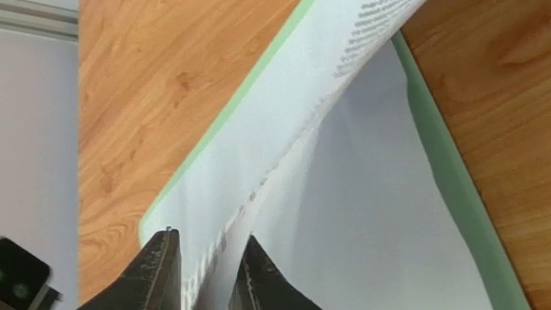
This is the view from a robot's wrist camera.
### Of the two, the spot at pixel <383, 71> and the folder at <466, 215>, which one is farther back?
The spot at pixel <383, 71>.

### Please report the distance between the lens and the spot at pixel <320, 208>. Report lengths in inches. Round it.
Roughly 13 in.

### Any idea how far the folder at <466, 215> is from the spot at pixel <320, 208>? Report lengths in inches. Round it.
Roughly 4 in.

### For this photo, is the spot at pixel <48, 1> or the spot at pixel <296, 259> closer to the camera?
The spot at pixel <296, 259>.

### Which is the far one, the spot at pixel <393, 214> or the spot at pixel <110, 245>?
The spot at pixel <110, 245>.

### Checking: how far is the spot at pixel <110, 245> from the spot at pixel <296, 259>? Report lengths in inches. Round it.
Roughly 12 in.

